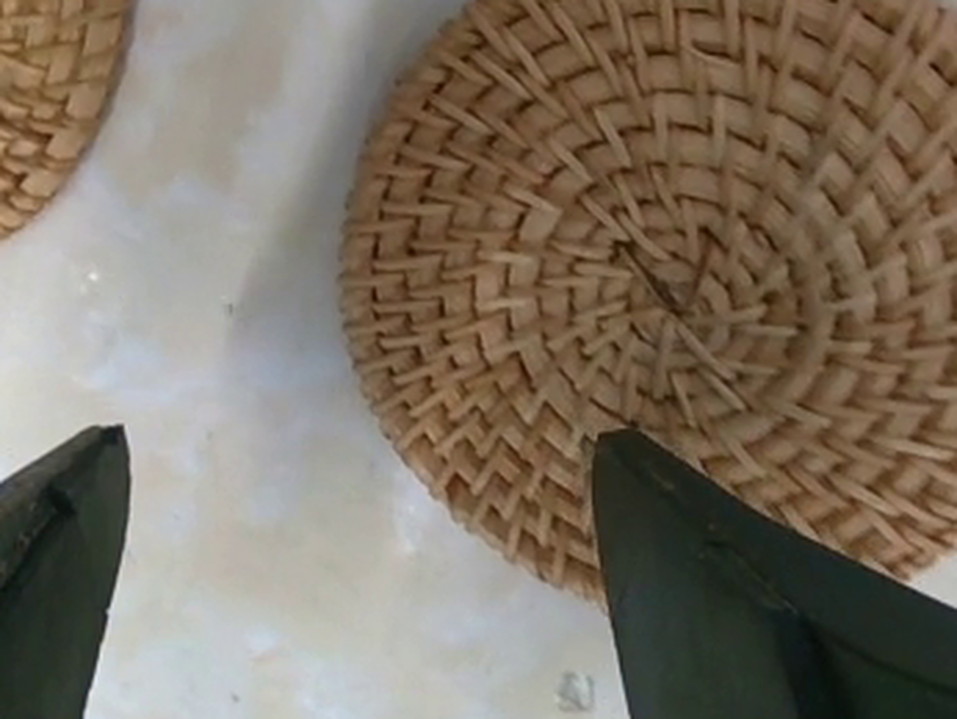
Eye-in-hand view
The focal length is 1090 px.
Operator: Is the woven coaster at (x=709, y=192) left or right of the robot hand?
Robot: Right.
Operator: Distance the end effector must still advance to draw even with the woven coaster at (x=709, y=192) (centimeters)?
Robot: ~2.1 centimeters.
